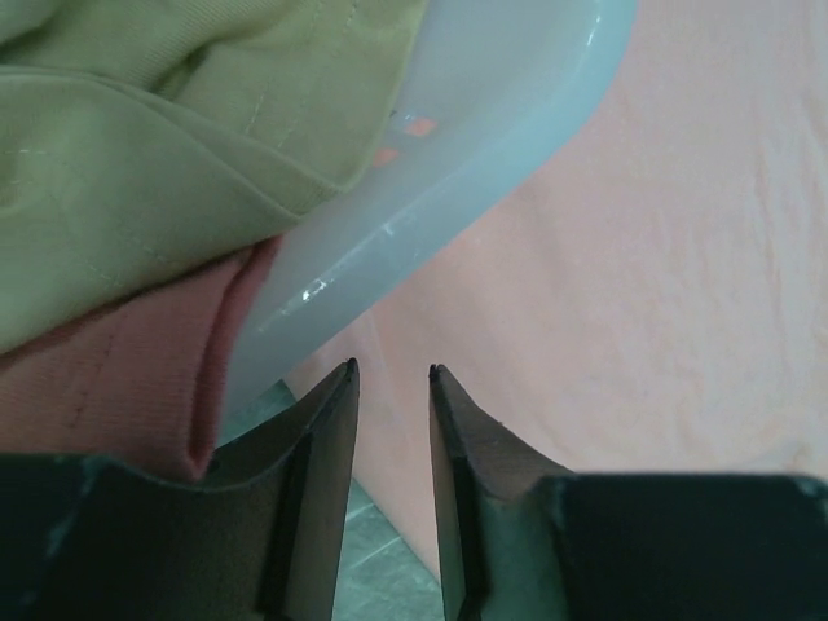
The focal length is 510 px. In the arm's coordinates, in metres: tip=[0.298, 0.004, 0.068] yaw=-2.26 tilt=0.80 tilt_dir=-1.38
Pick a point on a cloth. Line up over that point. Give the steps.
Cloth: at (630, 311)
Where the gripper would land: (314, 321)
Error right in the picture ≈ 0.198 m
Error up in the picture ≈ -0.025 m
Picture right, in the arm's axes = (cos(yaw), sin(yaw)) = (cos(-2.26), sin(-2.26)) = (-0.636, -0.772)
Picture up, in the arm's axes = (-sin(yaw), cos(yaw)) = (0.772, -0.636)
Move = error right × picture right + error up × picture up = 0.198 × (-0.636, -0.772) + (-0.025) × (0.772, -0.636) = (-0.145, -0.137) m
Goal = tip + move = (0.298, 0.004) + (-0.145, -0.137) = (0.153, -0.133) m
Length of the move = √((-0.145)² + (-0.137)²) = 0.199 m
Lined up to begin with (within 0.02 m)? 0.199 ≥ 0.02, so no
